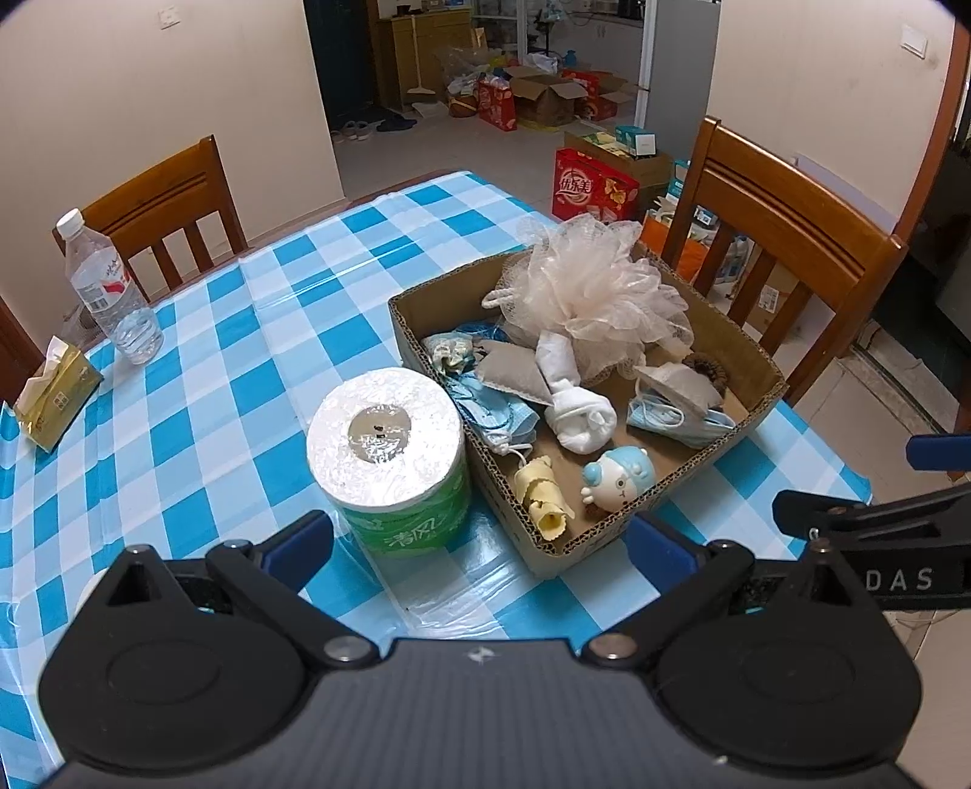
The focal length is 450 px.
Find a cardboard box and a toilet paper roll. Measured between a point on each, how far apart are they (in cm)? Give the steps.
Cardboard box: pixel (584, 184), depth: about 169.3 cm
Toilet paper roll: pixel (386, 456), depth: about 25.9 cm
Gap across the image: about 107.8 cm
Depth gap = 169.3 - 25.9 = 143.4 cm
Straight-line distance = sqrt(gap across the image^2 + depth gap^2) = sqrt(107.8^2 + 143.4^2) = 179.4 cm
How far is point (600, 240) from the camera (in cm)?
33.6
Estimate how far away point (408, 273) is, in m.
0.520
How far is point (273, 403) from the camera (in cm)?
41.3
